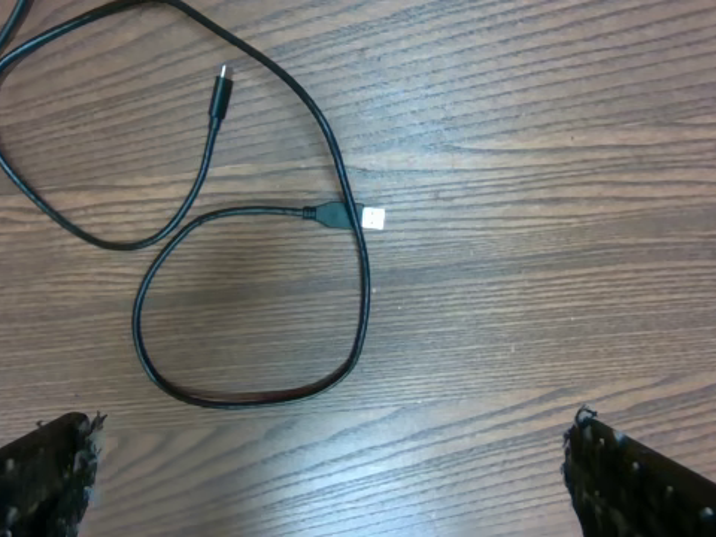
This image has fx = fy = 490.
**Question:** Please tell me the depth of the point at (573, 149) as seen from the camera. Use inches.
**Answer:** 11.9 in

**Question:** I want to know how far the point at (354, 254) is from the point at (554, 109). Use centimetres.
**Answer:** 14.9 cm

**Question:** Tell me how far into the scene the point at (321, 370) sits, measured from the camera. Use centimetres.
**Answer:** 31.1 cm

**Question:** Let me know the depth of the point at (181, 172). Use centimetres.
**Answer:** 28.7 cm

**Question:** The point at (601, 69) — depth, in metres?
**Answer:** 0.296 m

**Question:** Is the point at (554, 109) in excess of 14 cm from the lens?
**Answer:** yep

